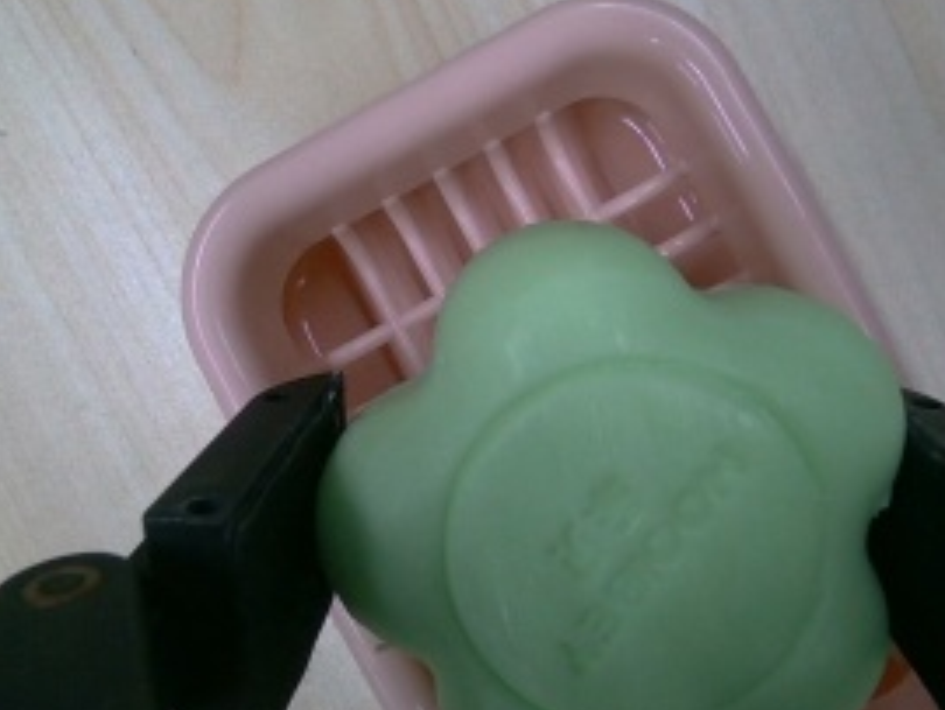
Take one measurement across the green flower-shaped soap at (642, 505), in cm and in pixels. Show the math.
Physical size ≈ 5.9 cm
Endpoints: (323, 505), (883, 505)
Size in the image = 883 − 323 = 560 px
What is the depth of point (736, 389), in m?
0.07
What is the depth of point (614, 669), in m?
0.07
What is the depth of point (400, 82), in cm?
13.6
